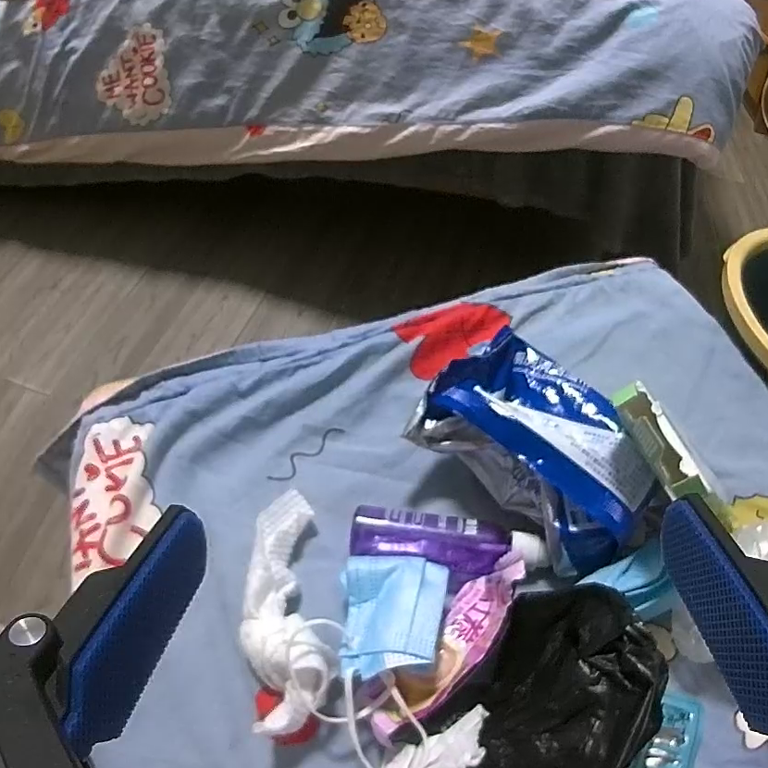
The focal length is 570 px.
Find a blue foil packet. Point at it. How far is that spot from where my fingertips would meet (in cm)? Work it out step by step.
Where the fingertips would meet: at (435, 497), depth ≈ 13.1 cm
Blue foil packet: at (551, 449), depth ≈ 29.3 cm
Forward = object depth − fingertip depth = 29.3 − 13.1 = 16.2 cm
Right of the fingertips ≈ 6.1 cm
Down from the fingertips ≈ 1.8 cm
Distance = √(forward² + right² + down²) = √(16.2² + 6.1² + 1.8²) = 17.4 cm
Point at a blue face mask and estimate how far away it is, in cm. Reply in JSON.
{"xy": [397, 595], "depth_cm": 26.1}
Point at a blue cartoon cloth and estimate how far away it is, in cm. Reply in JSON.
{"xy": [202, 428], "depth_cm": 36.0}
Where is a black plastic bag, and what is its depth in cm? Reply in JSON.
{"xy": [572, 699], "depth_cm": 20.6}
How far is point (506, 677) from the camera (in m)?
0.23
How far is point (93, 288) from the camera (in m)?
0.83
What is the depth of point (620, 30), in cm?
49.1
